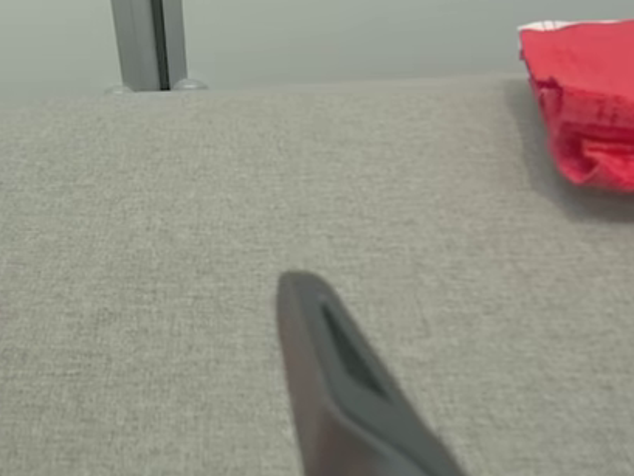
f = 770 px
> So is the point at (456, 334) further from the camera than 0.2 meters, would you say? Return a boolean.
true
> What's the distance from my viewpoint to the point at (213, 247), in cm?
28.0 centimeters
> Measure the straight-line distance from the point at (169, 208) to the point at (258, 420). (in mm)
118 millimeters
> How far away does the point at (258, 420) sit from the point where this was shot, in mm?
213 millimeters
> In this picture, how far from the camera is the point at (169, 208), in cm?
30.2 centimeters
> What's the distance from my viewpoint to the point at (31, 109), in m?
0.410 meters
